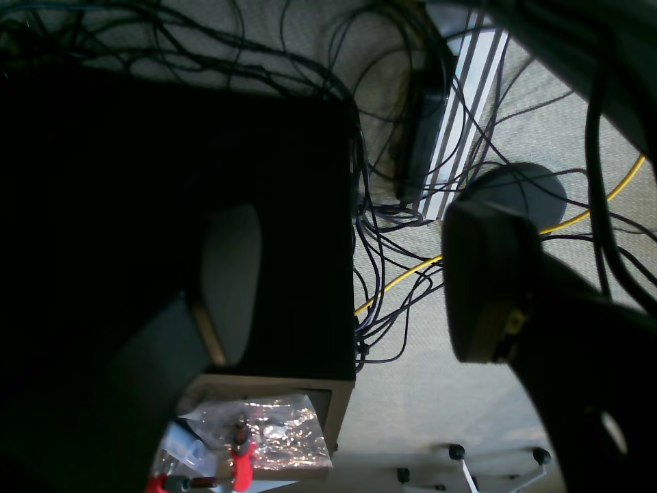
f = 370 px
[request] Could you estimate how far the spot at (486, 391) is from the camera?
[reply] about 1.19 meters
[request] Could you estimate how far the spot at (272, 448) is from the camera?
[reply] about 0.30 meters
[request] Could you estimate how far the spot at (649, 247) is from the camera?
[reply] about 0.83 meters
